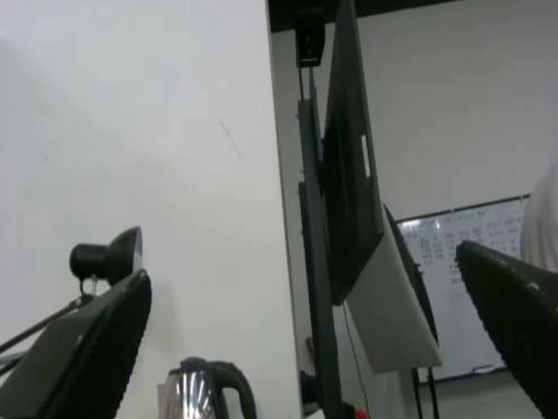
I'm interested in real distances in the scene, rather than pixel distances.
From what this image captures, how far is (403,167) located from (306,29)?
1881 millimetres

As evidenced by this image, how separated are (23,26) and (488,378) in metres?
3.100

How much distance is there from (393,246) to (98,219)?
1.310 m

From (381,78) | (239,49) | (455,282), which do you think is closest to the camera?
(239,49)

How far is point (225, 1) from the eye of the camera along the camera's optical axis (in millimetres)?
1112

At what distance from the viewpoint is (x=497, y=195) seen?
3.071 m

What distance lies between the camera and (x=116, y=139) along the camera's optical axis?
103.0 cm

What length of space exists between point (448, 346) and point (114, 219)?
2402 millimetres

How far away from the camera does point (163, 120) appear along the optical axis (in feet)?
3.394

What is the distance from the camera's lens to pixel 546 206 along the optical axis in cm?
133.1

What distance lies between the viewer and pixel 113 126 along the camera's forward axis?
1.040 metres

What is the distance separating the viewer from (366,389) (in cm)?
277.8

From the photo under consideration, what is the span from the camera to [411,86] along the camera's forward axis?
3437 millimetres

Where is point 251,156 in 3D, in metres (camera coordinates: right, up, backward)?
(-0.073, 0.105, -0.992)

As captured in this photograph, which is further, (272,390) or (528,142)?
(528,142)

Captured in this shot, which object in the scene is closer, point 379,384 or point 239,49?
point 239,49

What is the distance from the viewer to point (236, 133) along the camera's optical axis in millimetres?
1011

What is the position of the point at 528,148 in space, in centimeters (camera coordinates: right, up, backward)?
(211.4, 38.2, -316.9)

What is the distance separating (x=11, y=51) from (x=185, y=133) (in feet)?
1.986

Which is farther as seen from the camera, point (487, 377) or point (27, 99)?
point (487, 377)

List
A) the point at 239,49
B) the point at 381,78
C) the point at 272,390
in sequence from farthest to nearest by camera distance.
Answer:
the point at 381,78
the point at 239,49
the point at 272,390

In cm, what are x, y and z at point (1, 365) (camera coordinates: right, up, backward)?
(-66.3, -28.0, -84.6)

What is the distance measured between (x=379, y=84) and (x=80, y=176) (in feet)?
9.770
